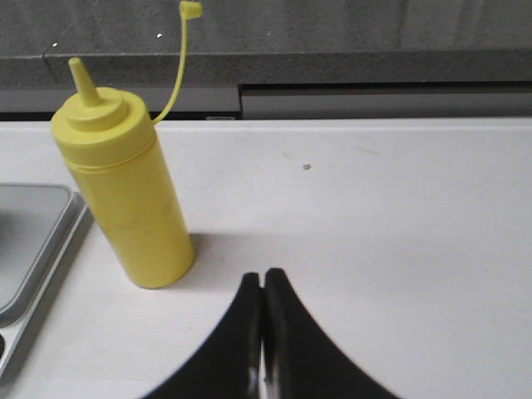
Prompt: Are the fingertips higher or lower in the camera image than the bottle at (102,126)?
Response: lower

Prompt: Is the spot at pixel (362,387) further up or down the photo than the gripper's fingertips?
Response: down

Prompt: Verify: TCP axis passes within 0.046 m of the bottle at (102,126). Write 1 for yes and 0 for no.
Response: 0

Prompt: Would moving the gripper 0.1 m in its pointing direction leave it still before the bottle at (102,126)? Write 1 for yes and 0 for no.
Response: 1

